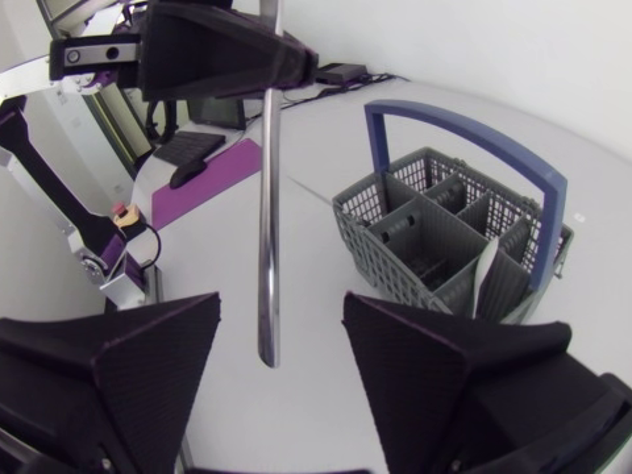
The z-distance from the camera to the point at 287,96 is 110.4 centimetres.
The z-distance from the camera to the point at 87,300 is 159.9 centimetres.
The z-distance from the camera to the point at 141,379 is 5.3 centimetres.
The z-distance from the camera to the point at 497,262 is 22.5 centimetres.
The z-distance from the camera to the point at 370,383 is 9.5 centimetres.
The z-distance from the camera to the point at 285,202 is 56.9 centimetres.
